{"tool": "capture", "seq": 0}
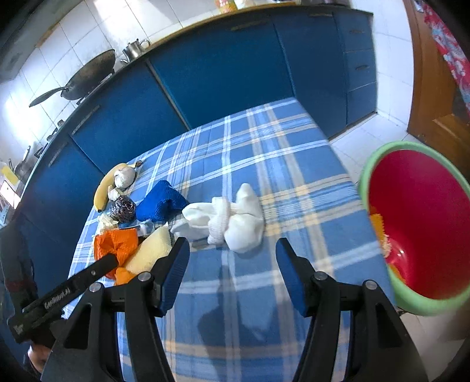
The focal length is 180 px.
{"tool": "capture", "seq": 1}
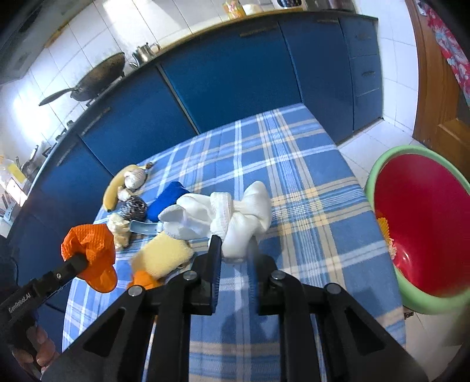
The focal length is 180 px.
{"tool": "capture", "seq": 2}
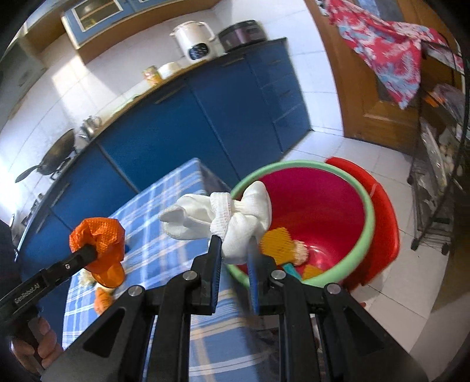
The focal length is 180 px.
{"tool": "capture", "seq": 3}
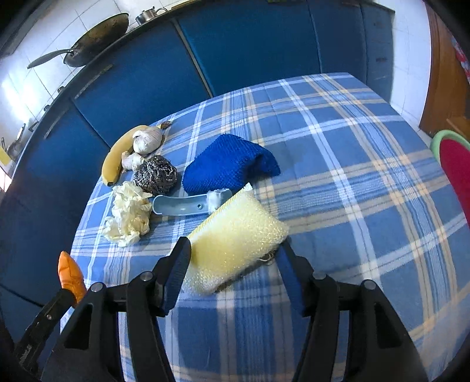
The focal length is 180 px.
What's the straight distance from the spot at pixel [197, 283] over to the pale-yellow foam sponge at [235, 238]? About 44 millimeters
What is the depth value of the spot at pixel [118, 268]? About 160 millimeters
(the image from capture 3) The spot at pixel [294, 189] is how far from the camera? About 146 millimeters
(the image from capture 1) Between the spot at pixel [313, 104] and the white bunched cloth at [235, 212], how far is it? About 810 millimeters
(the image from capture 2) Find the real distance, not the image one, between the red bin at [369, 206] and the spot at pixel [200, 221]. About 214 millimeters
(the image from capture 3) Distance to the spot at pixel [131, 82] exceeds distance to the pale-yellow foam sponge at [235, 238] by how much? About 266 millimeters
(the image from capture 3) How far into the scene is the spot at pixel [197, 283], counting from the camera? About 115 millimeters
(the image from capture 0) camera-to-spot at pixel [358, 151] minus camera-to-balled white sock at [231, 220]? About 665 millimeters
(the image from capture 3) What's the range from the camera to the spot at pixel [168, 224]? About 171 millimeters
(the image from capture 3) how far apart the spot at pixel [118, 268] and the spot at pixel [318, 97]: About 339 millimeters
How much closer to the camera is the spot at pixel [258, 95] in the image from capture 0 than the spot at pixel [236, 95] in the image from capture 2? 225 millimeters
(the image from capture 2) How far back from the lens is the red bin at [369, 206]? About 190 millimeters
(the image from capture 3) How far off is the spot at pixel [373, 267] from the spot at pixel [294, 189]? About 91 millimeters
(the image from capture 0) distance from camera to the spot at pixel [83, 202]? About 592 millimeters
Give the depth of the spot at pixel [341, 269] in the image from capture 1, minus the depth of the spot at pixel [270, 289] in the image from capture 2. 54 millimeters
